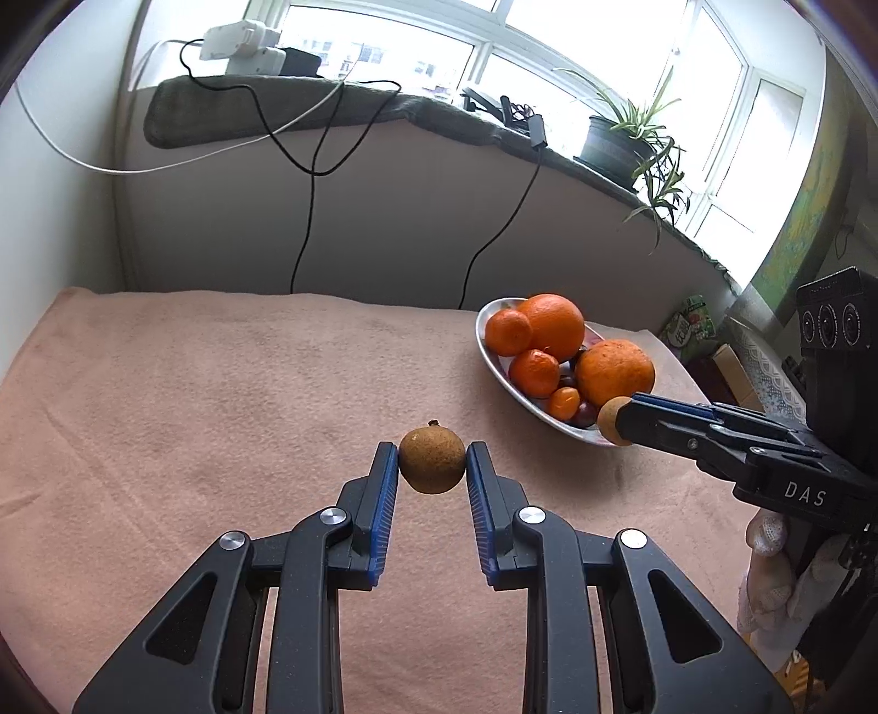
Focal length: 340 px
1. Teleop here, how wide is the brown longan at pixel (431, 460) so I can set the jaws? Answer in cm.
Maybe 2.5 centimeters.
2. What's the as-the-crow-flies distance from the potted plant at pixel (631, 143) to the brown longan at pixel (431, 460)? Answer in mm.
Just about 612 millimeters.
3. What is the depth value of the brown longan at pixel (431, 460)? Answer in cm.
Looks like 11.5 centimeters.
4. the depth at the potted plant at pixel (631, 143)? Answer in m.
It's 0.410 meters away.
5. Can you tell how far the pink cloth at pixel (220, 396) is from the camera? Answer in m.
Estimated at 0.181 meters.
